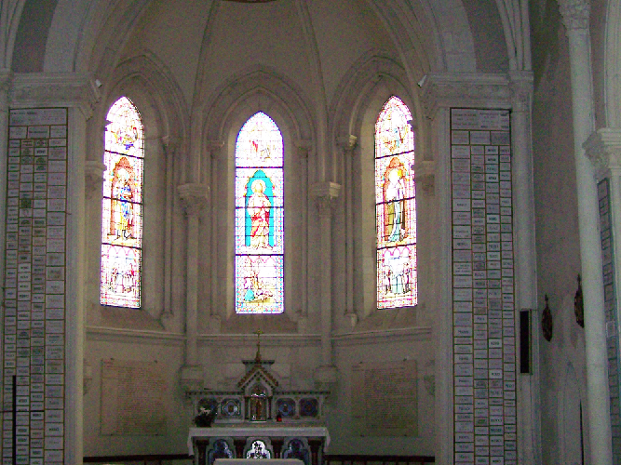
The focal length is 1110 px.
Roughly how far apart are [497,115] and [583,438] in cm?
614

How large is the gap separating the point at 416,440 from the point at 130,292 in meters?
7.52

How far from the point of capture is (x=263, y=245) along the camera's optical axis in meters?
27.6

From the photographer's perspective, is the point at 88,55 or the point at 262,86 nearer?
the point at 88,55

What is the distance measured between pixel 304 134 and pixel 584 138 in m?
12.7

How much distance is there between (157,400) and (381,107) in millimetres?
8765

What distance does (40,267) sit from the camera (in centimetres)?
1984

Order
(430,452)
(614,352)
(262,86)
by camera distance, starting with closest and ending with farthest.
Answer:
(614,352)
(430,452)
(262,86)

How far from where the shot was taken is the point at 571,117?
1790 cm

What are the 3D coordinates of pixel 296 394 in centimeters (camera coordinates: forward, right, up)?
(2495, -32, -363)

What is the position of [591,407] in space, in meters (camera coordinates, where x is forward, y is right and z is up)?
(15.23, 3.79, -2.37)

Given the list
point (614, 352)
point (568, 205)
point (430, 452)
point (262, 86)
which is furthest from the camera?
point (262, 86)

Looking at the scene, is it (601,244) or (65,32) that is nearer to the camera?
(601,244)

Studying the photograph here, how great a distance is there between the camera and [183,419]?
25880mm

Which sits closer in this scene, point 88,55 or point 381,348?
point 88,55

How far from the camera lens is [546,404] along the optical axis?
19.2 metres

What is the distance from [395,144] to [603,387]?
1241cm

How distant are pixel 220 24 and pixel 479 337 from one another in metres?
11.5

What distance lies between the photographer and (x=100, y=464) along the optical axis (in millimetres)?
23478

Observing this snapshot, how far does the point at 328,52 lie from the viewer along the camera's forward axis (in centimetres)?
2697

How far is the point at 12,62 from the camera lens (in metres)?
20.2

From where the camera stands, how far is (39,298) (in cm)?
1974

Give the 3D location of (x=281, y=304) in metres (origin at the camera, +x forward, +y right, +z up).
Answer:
(27.39, -0.71, -1.77)
